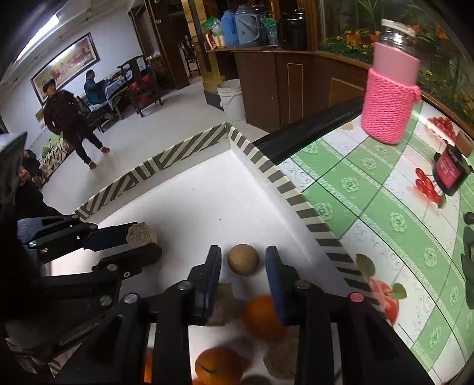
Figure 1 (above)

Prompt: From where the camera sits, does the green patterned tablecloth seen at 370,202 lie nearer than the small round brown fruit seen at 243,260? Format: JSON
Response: {"result": false}

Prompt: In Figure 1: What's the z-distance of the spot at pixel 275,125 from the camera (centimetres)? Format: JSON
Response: {"result_cm": 135.5}

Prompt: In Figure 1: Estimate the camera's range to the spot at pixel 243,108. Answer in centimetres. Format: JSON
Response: {"result_cm": 156.4}

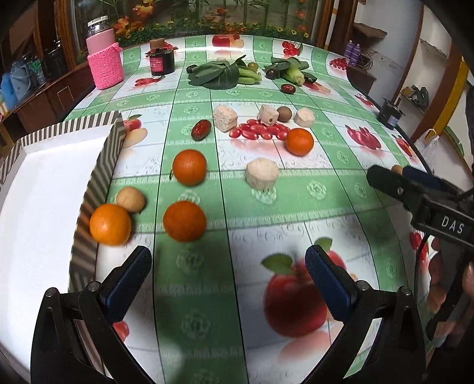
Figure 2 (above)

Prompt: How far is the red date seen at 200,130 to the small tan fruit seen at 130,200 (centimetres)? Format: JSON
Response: {"result_cm": 10.6}

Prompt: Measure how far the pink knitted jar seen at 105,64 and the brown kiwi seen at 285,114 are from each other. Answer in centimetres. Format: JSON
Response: {"result_cm": 38.9}

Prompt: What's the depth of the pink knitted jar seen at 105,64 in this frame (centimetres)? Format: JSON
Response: {"result_cm": 25.2}

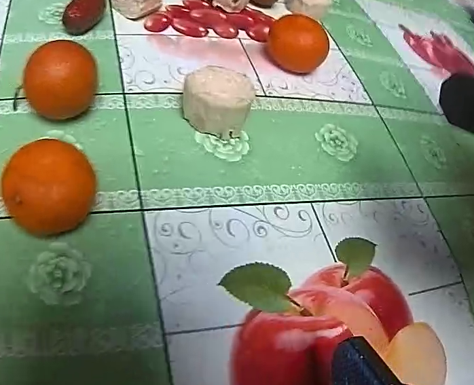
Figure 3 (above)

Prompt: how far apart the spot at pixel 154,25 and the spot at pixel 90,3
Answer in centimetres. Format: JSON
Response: {"result_cm": 3.9}

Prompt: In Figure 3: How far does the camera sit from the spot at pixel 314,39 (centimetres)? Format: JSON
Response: {"result_cm": 20.3}

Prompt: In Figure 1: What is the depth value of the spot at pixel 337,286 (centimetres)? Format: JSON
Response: {"result_cm": 10.7}

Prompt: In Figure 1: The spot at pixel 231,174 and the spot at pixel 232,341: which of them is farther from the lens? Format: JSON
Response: {"result": "spot at pixel 231,174"}

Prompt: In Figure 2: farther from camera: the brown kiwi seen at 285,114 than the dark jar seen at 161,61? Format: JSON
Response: {"result": false}

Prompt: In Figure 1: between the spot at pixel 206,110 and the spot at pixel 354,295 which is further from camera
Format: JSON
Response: {"result": "spot at pixel 206,110"}

